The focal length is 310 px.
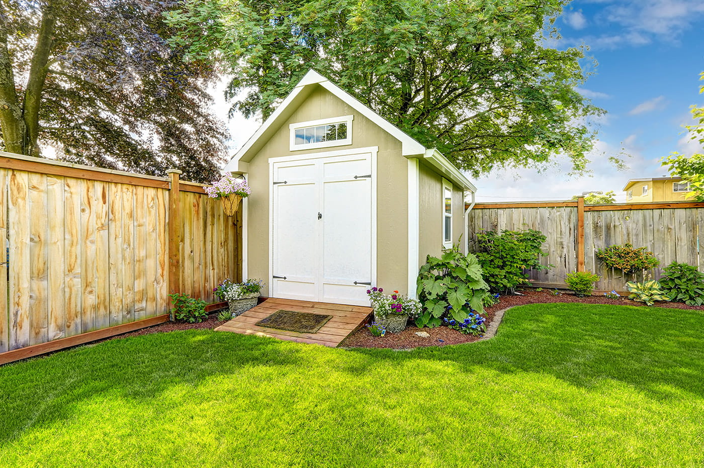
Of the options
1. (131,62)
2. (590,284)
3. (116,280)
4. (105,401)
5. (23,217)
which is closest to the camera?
(105,401)

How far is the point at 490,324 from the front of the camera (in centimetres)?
443

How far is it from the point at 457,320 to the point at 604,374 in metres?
1.62

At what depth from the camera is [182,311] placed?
4469 millimetres

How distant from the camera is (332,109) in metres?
4.79

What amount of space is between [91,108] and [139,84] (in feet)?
4.16

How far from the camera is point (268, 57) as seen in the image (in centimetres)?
783

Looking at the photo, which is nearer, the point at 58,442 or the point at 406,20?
the point at 58,442

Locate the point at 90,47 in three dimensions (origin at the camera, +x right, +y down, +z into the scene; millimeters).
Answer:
(-5867, -4193, 6988)

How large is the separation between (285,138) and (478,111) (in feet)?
22.2

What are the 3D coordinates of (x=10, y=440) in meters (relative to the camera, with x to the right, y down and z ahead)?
(-2.07, 1.25, 1.89)

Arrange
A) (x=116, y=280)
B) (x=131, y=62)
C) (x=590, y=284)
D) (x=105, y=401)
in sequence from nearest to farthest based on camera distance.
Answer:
(x=105, y=401)
(x=116, y=280)
(x=590, y=284)
(x=131, y=62)

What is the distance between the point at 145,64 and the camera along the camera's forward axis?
7.53 metres

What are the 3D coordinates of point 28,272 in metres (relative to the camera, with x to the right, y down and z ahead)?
(-3.21, 0.38, 3.09)

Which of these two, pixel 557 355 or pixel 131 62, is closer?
pixel 557 355

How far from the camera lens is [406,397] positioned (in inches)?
94.4

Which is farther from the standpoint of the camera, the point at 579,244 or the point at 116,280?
the point at 579,244

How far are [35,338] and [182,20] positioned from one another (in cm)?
702

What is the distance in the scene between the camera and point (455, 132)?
9.79 m

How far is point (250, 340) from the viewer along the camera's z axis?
3668mm

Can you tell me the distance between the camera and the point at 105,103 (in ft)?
25.0

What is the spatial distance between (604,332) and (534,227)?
10.6 feet

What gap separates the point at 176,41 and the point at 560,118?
9474mm
